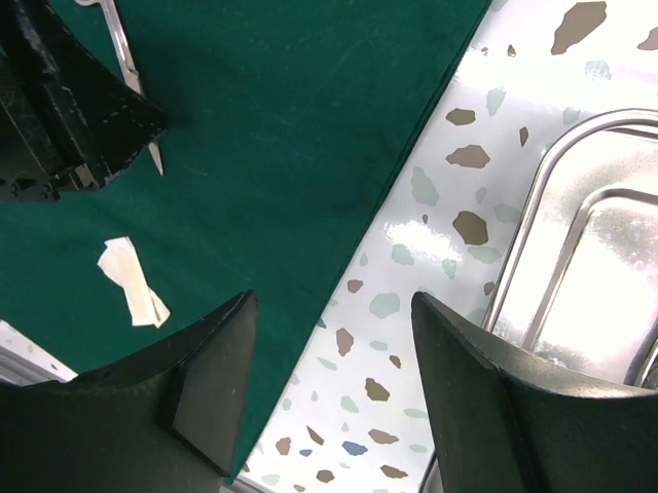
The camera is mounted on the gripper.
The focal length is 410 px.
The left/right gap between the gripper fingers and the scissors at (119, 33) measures 13.3 cm left.
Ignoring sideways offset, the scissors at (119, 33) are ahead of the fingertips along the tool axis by 18.0 cm.
